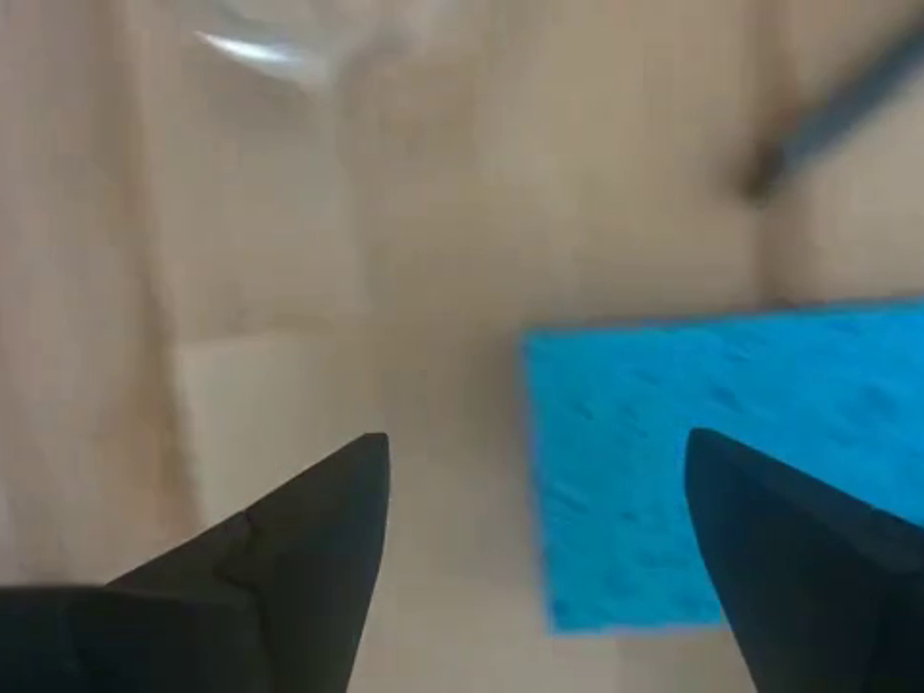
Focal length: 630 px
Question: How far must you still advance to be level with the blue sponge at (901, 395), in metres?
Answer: 0.015 metres

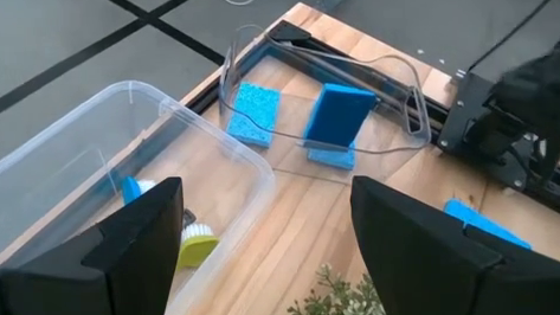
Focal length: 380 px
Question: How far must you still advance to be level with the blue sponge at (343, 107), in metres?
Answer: 0.347 metres

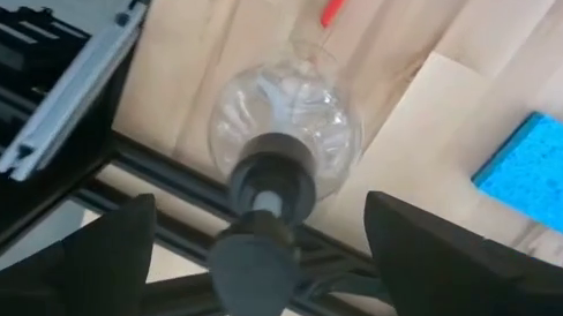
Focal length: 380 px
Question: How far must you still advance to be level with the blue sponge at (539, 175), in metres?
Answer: 0.131 metres

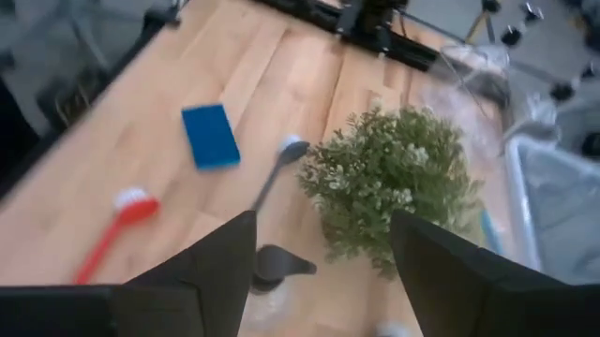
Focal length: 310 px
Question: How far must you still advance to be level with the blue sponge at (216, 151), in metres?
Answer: 0.319 metres

